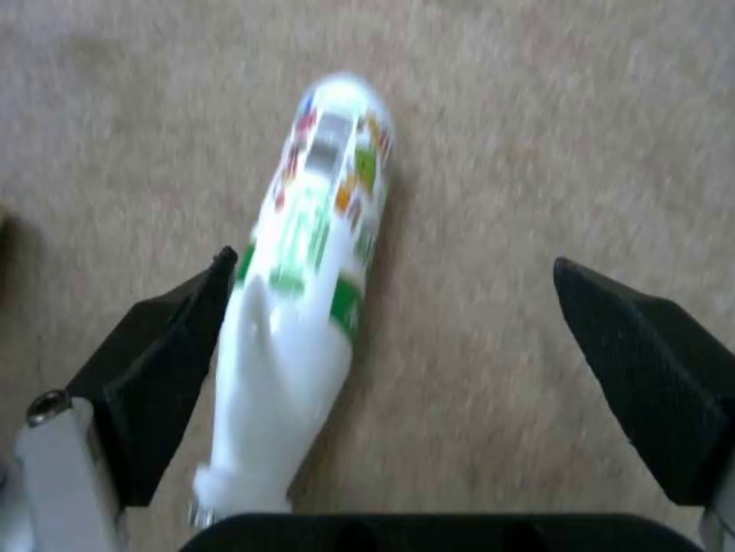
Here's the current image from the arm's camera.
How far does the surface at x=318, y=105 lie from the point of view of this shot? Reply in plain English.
I'd estimate 0.159 m.
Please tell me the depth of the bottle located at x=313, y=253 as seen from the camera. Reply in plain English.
The bottle located at x=313, y=253 sits about 0.138 m away.
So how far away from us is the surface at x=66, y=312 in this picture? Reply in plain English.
About 0.184 m.
